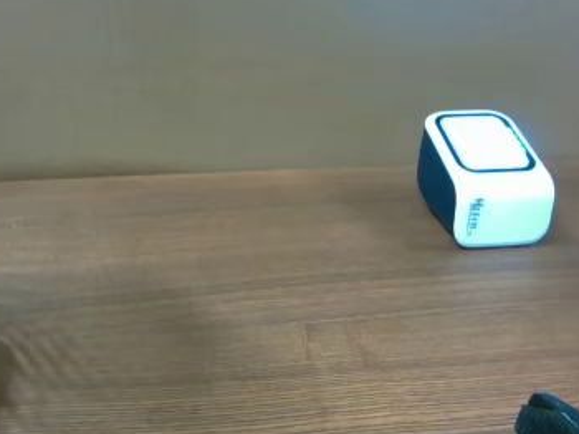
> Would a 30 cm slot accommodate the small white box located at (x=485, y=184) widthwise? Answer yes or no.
Yes.
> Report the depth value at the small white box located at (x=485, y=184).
I'd say 45.0 cm.
